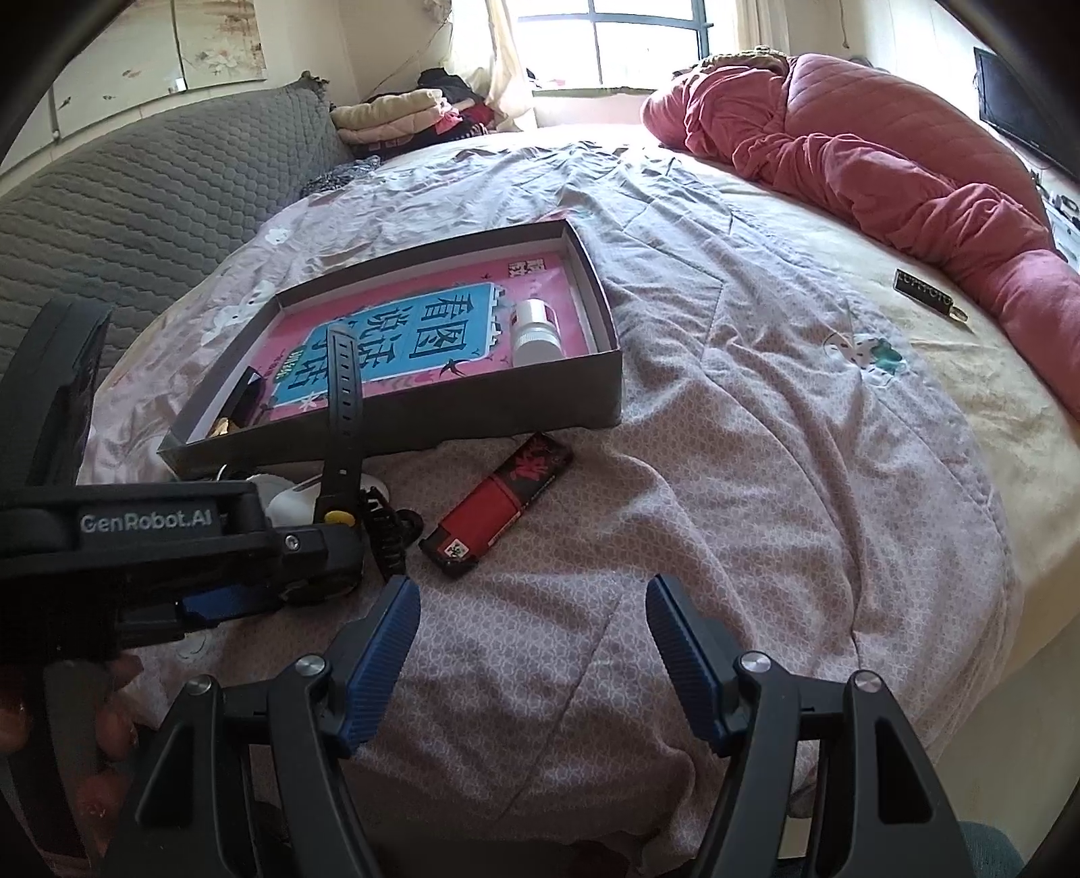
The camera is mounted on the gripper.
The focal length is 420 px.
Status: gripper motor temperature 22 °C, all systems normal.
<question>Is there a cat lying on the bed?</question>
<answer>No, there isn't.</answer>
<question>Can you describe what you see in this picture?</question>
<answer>A bed with a patterned sheet holds a shallow box with a pink and blue printed inside and a white bottle in it, with a red and black object nearby, a pink quilt to the side, and gripper parts in the foreground.</answer>
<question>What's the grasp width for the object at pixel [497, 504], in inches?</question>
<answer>About 0.9 inches across.</answer>
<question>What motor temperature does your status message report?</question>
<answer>22 °C</answer>
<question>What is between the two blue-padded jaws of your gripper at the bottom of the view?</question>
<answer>Nothing, they're open and empty.</answer>
